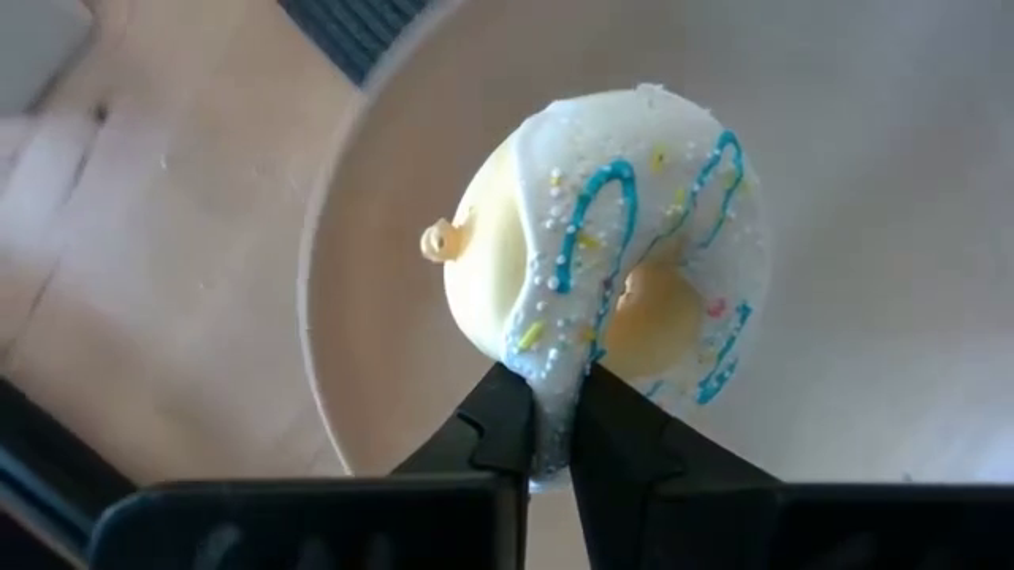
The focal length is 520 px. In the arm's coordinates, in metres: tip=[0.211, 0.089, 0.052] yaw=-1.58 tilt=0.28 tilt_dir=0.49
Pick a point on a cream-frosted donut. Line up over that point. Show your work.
Cream-frosted donut: pixel (617, 285)
Where the gripper would land: (567, 330)
Gap right in the image: about 0.011 m
Gap up in the image: about 0.022 m
Image right, in the arm's axes = (cos(yaw), sin(yaw)) = (cos(-1.58), sin(-1.58)) = (-0.009, -1.000)
Image up, in the arm's axes = (-sin(yaw), cos(yaw)) = (1.000, -0.009)
Move = gap right * image right + gap up * image up = 0.011 * (-0.009, -1.000) + 0.022 * (1.000, -0.009) = (0.022, -0.011) m
Target = tip + move = (0.211, 0.089) + (0.022, -0.011) = (0.233, 0.078) m
Length of the move = sqrt(0.022^2 + (-0.011)^2) = 0.025 m
Lined up to begin with (within 0.02 m)? 0.025 >= 0.02, so no
